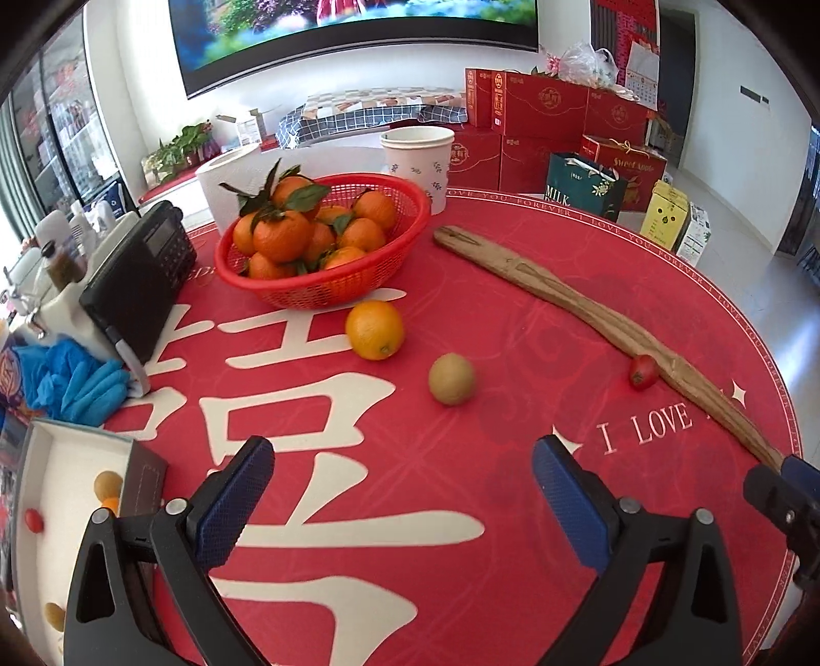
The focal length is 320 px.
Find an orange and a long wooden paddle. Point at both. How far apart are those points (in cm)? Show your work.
Orange: at (374, 327), depth ≈ 16.9 cm
Long wooden paddle: at (619, 329), depth ≈ 17.8 cm
Gap in the image plane ≈ 16.4 cm
Depth gap = 17.8 - 16.9 = 0.9 cm
Straight-line distance = √(gap in the image plane² + depth gap²) = √(16.4² + 0.9²) = 16.4 cm
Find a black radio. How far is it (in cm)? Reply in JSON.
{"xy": [163, 267], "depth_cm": 23.0}
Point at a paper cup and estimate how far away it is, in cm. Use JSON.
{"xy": [416, 151], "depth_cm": 23.3}
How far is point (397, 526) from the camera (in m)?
0.130
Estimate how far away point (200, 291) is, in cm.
25.8
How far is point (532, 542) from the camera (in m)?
0.118
